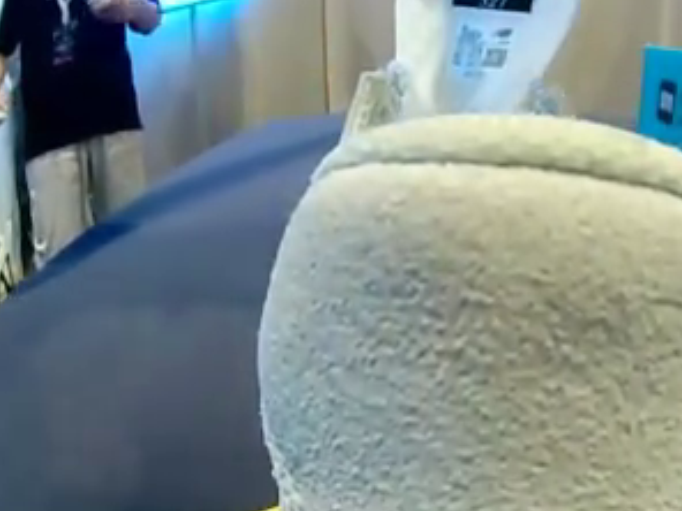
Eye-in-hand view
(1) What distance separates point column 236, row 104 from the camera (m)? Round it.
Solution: Roughly 2.03 m
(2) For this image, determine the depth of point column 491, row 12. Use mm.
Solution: Roughly 171 mm
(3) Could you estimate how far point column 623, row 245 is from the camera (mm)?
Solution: Roughly 43 mm
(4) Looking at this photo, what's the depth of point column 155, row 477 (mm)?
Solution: Roughly 163 mm
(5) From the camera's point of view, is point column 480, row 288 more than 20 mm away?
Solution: Yes
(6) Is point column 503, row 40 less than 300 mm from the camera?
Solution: Yes
